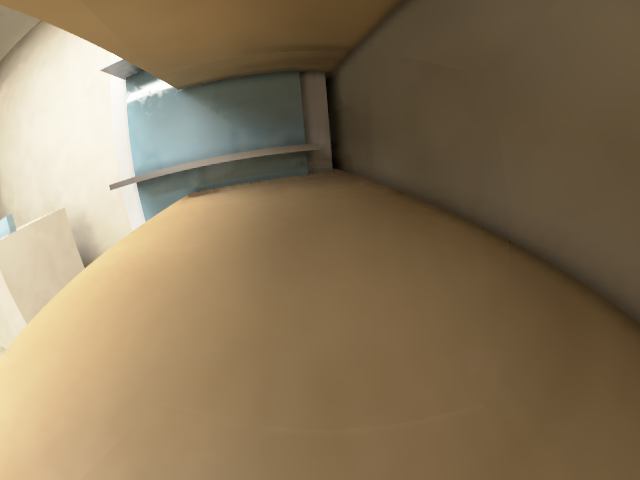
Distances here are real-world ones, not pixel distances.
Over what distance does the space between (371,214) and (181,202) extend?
0.585 m

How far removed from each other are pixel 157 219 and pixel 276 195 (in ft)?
0.981

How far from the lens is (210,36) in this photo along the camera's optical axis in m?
0.365

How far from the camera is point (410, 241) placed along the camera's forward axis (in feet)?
0.849

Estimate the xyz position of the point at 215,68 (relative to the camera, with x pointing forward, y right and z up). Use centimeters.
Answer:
(57.0, -32.6, 53.6)

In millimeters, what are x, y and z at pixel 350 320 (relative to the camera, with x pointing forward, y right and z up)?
(152, 20, -53)

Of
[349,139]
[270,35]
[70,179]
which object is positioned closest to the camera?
[270,35]

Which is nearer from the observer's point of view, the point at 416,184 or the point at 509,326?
the point at 509,326

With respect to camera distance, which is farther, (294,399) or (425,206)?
(425,206)

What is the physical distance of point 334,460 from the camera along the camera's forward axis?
6.8 centimetres

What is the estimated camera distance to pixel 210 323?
0.155 m

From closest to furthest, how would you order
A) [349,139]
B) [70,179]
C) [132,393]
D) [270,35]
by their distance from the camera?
[132,393] → [270,35] → [349,139] → [70,179]

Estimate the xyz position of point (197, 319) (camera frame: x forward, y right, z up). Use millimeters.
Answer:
(159, -92, -60)

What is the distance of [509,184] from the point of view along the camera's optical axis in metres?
0.220

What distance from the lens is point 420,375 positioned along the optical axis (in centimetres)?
10.4

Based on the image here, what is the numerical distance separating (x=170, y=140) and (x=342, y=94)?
0.658 meters

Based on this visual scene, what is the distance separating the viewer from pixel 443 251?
0.228 meters

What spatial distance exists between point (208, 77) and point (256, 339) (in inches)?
34.00

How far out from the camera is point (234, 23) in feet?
1.102

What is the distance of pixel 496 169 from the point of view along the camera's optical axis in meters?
0.236

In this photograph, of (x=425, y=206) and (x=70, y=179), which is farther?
(x=70, y=179)

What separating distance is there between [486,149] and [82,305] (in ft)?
1.699

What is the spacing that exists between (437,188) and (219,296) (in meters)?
0.365
